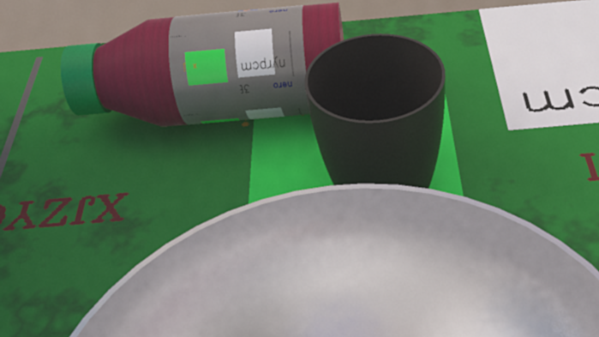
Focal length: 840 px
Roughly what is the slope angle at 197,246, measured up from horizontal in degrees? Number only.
83
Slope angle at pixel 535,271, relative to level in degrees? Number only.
69
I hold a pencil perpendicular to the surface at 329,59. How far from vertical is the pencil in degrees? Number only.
89
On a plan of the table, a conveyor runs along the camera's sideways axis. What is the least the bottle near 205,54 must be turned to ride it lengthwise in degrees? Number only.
0
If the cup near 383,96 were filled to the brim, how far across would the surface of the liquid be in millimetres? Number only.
49
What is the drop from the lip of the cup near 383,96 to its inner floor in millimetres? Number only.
45
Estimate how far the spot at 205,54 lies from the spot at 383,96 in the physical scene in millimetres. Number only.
74
